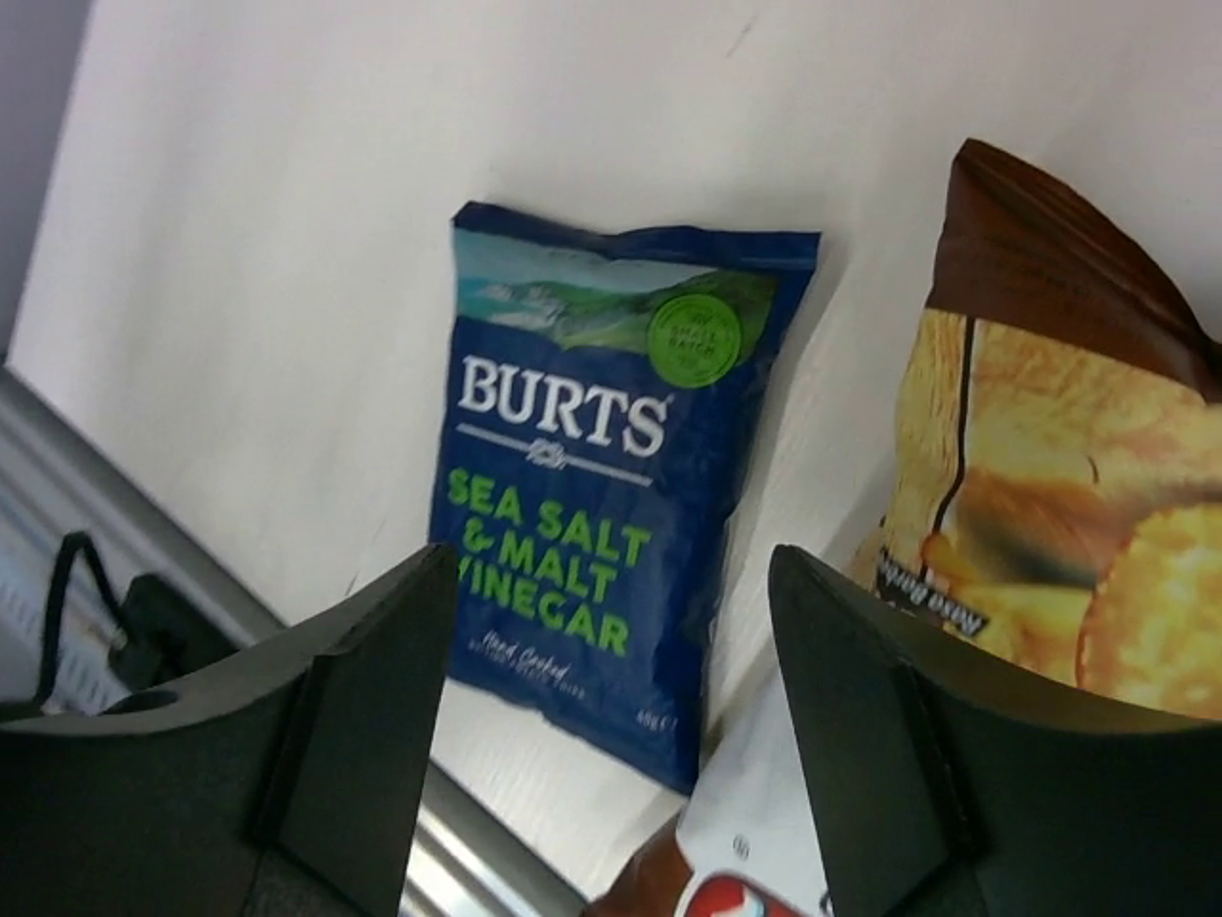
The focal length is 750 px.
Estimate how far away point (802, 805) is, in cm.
19.1
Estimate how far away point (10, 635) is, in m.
0.47
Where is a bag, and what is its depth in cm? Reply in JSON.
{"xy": [613, 358], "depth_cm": 24.5}
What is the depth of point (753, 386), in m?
0.24
